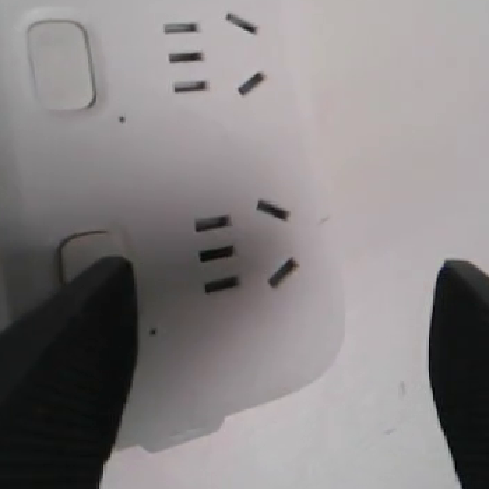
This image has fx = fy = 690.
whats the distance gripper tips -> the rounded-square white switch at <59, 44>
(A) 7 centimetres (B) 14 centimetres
(A) 7 centimetres
